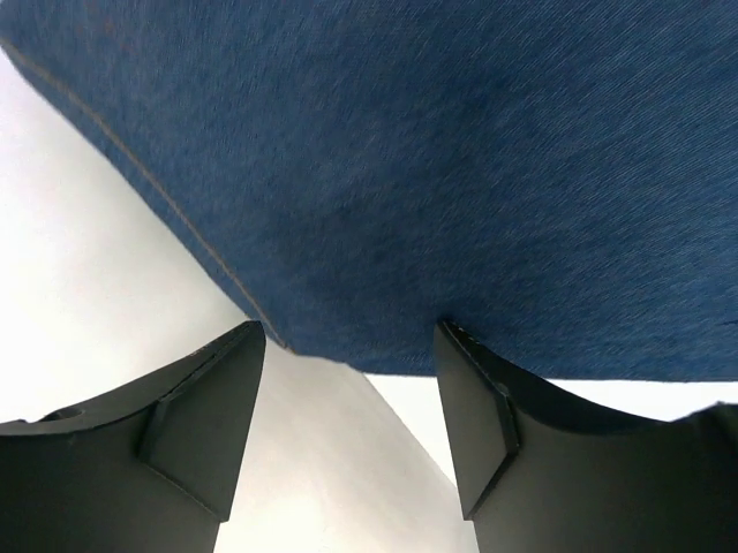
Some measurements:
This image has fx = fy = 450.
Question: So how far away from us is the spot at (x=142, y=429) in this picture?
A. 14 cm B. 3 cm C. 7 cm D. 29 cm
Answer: C.

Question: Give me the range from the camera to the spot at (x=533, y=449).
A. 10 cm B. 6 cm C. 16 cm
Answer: B.

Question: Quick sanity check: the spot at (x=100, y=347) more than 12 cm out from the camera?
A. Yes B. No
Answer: A.

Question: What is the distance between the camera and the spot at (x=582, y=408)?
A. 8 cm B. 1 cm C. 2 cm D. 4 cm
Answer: A.

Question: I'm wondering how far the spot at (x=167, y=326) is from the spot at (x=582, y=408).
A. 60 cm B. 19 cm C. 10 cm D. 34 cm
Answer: B.

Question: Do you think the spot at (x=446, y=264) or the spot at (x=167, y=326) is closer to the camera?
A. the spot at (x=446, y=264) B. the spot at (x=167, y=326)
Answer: A.

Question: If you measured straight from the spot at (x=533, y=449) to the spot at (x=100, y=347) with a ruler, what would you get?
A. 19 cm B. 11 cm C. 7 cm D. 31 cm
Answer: A.

